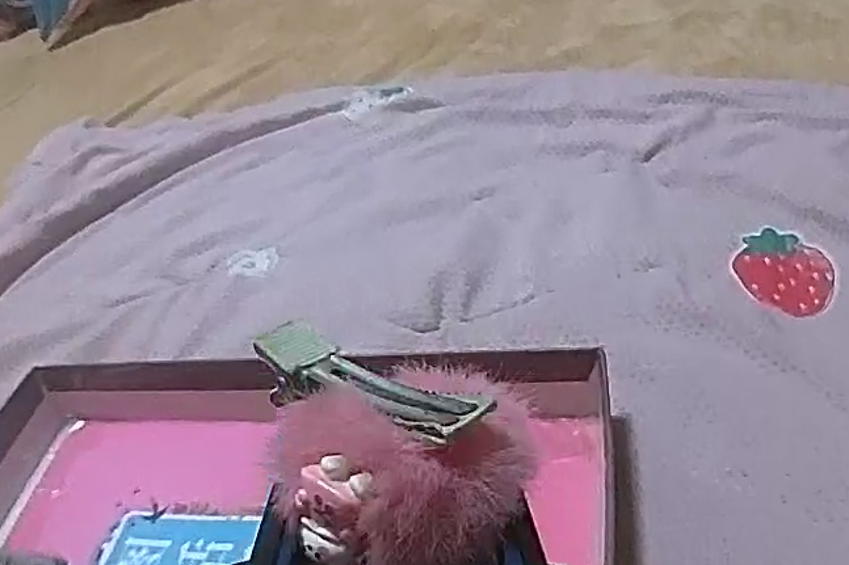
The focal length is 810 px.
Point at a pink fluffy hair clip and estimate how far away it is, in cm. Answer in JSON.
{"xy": [399, 518], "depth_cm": 9.9}
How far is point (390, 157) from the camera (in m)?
0.567
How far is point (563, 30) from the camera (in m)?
0.738
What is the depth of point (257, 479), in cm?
36.4
